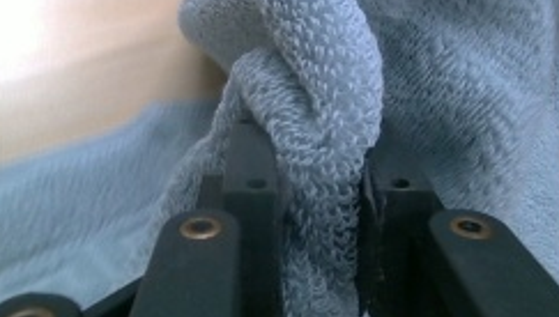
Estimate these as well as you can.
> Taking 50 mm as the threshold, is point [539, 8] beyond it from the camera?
yes
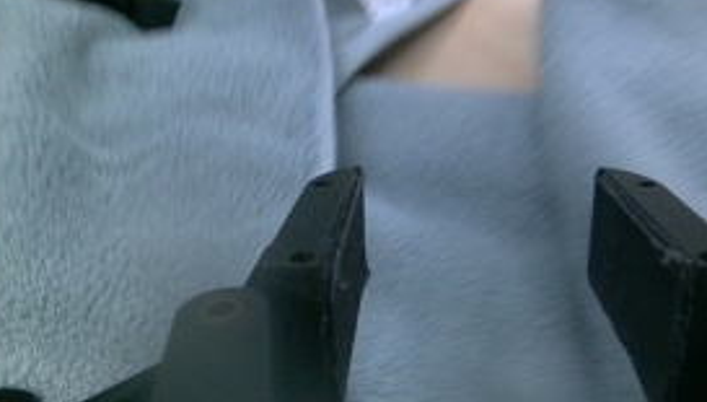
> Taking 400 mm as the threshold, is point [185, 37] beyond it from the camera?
no
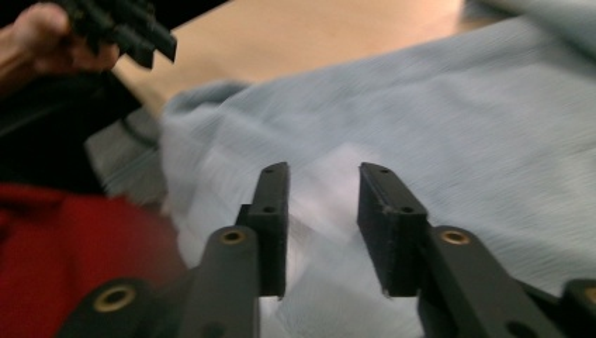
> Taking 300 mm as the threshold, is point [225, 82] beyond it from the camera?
yes
